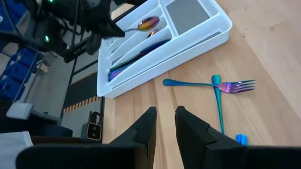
Before approaching the slim iridescent spoon at (148, 22), how far must I move horizontally and vertically to be lined up, in cm? Tell me briefly.
=> Correction is 2.0 cm left and 7.2 cm up.
Estimate how far from the lens the slim iridescent spoon at (148, 22) is. Answer in cm. Tell me briefly.
=> It's about 47.4 cm away.
